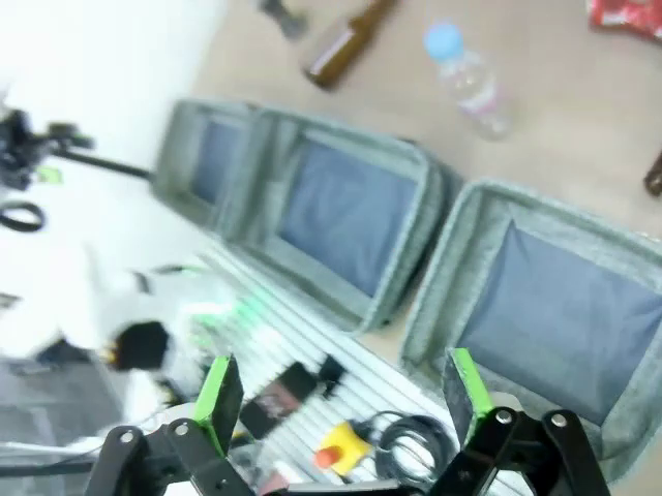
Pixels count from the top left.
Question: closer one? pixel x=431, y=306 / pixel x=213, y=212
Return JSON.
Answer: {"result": "pixel x=431, y=306"}

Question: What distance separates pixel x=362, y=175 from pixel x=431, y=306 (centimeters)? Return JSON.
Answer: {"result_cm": 21.8}

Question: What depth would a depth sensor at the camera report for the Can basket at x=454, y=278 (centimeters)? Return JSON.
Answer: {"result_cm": 41.0}

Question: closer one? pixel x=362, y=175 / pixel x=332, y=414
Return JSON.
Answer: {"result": "pixel x=362, y=175"}

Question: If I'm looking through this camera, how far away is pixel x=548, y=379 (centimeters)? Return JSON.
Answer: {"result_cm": 34.5}

